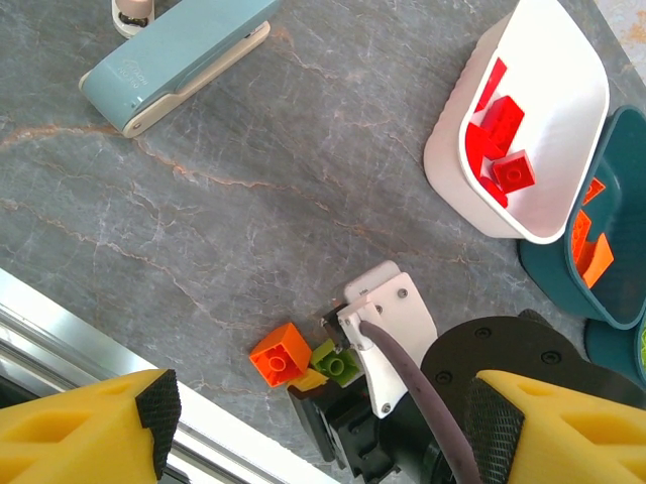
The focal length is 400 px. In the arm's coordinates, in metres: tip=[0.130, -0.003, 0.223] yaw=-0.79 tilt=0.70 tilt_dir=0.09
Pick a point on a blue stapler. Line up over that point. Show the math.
Blue stapler: at (177, 61)
Going straight down, the gripper lands at: (184, 310)
Error right in the picture ≈ -0.014 m
Error up in the picture ≈ 0.159 m
Picture right, in the arm's axes = (cos(yaw), sin(yaw)) = (cos(-0.79), sin(-0.79)) = (0.704, -0.710)
Picture up, in the arm's axes = (-sin(yaw), cos(yaw)) = (0.710, 0.704)
Move = error right · picture right + error up · picture up = -0.014 · (0.704, -0.710) + 0.159 · (0.710, 0.704) = (0.103, 0.122) m
Target = tip + move = (0.130, -0.003) + (0.103, 0.122) = (0.233, 0.119) m
Length of the move = √(0.103² + 0.122²) = 0.160 m
Lined up before moving (within 0.02 m)? 0.160 ≥ 0.02, so no
